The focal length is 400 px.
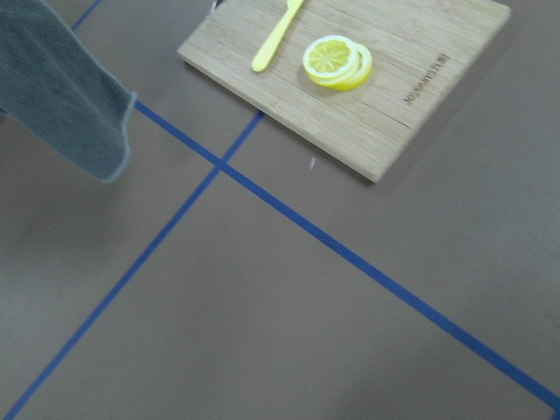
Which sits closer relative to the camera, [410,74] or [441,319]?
[441,319]

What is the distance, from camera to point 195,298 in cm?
42.8

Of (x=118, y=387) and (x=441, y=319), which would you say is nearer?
(x=441, y=319)

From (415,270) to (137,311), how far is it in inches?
11.55

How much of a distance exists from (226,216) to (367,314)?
185 millimetres

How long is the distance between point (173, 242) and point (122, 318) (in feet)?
0.320

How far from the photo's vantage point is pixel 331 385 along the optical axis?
0.361 meters

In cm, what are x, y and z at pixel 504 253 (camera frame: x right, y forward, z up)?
(19.9, 36.0, -4.0)

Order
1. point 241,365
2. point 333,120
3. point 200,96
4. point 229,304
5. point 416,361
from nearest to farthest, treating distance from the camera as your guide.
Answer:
point 416,361 < point 241,365 < point 229,304 < point 333,120 < point 200,96

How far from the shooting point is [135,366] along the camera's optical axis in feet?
1.377

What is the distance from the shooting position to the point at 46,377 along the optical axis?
44.4 cm

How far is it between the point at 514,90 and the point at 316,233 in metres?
0.248

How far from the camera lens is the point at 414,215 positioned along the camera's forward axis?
0.394 meters

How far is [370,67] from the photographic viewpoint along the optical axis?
1.460ft

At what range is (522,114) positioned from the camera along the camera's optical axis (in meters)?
0.399

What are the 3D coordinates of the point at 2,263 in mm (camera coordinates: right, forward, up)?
(-361, 521, -71)

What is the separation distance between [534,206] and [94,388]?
47.0 cm

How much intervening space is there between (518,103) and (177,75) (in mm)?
416

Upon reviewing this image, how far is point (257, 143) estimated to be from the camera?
47.7cm

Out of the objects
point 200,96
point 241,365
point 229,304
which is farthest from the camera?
point 200,96

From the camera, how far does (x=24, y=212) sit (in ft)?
1.781

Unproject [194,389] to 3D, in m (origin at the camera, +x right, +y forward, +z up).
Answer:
(-0.084, 0.393, -0.176)

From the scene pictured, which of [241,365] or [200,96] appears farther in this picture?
[200,96]
